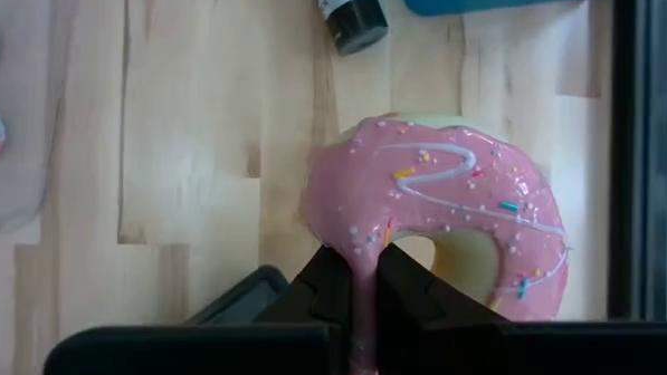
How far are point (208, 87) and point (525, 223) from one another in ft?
0.679

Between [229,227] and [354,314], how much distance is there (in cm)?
16.9

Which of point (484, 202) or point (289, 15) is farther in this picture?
point (289, 15)

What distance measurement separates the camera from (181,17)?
0.760ft

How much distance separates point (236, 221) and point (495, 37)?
0.231 m

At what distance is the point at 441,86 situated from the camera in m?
0.264

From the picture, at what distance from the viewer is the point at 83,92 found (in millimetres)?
220

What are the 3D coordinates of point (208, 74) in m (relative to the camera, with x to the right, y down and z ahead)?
(-0.082, -0.074, 0.234)

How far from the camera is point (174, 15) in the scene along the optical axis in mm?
231

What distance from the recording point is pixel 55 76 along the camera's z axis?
21.8 cm

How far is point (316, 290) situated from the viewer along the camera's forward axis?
0.226 feet

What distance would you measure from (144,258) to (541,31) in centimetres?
32.8

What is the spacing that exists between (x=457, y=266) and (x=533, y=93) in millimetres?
232

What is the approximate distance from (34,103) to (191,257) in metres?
0.133

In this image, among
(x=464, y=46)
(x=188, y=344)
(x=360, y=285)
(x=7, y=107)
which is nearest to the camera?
(x=188, y=344)

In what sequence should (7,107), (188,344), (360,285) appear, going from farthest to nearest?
(7,107), (360,285), (188,344)

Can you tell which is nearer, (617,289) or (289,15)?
(289,15)

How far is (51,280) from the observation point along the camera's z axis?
0.215 metres

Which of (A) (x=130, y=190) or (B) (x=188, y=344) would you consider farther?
(A) (x=130, y=190)

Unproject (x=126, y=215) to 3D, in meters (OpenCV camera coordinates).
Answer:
(-0.130, 0.018, 0.224)

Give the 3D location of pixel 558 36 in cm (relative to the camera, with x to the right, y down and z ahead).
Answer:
(17.4, -11.7, 28.1)

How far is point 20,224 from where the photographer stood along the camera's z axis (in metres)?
0.213

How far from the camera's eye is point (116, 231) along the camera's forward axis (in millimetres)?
223
